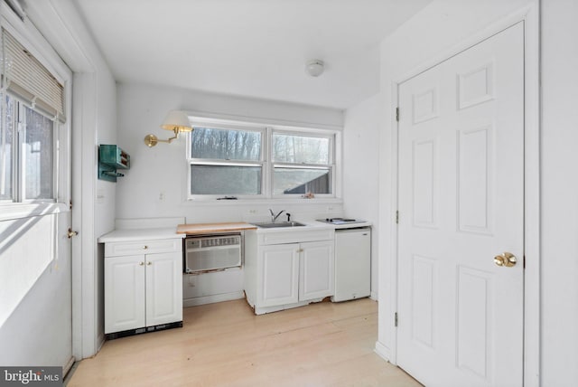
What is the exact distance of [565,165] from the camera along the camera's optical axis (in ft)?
3.65

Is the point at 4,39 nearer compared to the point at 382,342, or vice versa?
the point at 4,39

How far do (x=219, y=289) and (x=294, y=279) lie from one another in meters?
0.94

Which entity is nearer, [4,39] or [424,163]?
[4,39]

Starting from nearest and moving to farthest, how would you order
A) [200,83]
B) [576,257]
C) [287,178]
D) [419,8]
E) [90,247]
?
[576,257] < [419,8] < [90,247] < [200,83] < [287,178]

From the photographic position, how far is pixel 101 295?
2301mm

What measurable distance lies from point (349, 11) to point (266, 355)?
8.31ft

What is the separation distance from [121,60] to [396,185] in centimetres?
255

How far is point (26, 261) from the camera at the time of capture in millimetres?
1429

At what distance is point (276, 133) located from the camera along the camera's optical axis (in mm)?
3613

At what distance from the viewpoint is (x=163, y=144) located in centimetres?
300

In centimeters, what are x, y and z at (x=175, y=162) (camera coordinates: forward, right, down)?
(305, -129, -35)

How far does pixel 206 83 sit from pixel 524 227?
113 inches

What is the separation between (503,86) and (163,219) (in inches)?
121

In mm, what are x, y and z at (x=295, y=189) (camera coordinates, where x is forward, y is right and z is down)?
(3736, 94, -57)

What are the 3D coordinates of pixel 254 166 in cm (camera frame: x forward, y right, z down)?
(351, -46, -35)

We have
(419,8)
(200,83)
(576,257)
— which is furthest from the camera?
(200,83)

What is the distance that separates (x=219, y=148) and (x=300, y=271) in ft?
5.84

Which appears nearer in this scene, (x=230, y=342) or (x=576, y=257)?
(x=576, y=257)

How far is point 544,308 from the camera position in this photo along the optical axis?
1183mm

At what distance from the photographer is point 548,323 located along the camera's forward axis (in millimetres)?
1167

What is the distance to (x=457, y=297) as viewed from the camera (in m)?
1.56

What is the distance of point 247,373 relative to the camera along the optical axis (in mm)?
1878
